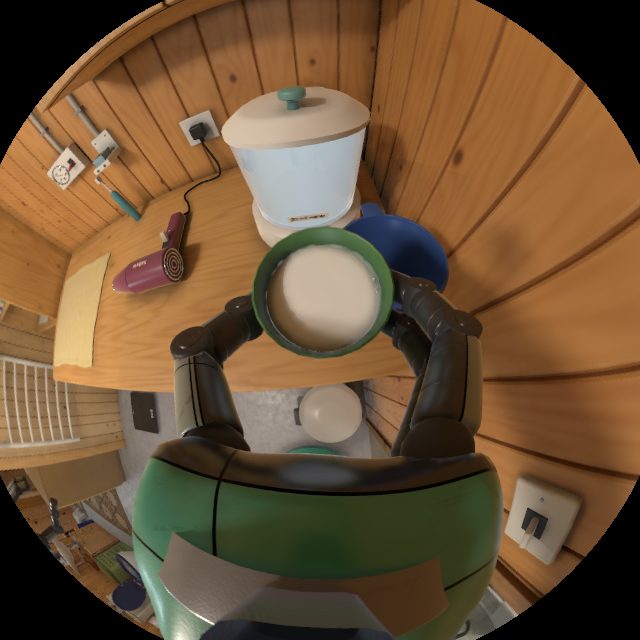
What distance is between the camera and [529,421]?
0.383ft

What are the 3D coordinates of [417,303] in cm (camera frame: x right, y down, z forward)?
(4.4, -0.7, 9.0)

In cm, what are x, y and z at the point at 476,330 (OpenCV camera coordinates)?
(5.8, 0.4, 6.4)

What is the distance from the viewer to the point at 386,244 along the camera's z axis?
0.225 meters

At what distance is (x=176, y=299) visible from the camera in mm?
375

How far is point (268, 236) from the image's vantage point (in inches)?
13.76

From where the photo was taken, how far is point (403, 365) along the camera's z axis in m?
0.330

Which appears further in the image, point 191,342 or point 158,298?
point 158,298

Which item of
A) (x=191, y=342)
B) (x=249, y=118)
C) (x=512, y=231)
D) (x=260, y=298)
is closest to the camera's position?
(x=191, y=342)

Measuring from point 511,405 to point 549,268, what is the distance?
5.51 inches

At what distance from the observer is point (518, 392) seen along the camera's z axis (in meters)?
0.139

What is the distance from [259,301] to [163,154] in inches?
24.67

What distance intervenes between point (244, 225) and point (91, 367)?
593 mm

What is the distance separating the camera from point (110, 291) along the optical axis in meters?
0.395

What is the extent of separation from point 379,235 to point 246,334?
18.7 centimetres

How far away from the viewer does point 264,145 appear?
162mm

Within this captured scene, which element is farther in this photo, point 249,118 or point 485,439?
point 485,439

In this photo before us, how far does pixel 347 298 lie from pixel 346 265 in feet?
0.064

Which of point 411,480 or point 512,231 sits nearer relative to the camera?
point 411,480

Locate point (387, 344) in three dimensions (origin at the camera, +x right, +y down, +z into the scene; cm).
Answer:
(11.1, 4.0, 33.9)

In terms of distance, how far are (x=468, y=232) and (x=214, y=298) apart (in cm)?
41.8

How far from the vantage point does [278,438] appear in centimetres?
108.5

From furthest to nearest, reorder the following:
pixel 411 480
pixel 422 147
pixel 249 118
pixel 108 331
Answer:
pixel 108 331 > pixel 422 147 > pixel 249 118 > pixel 411 480
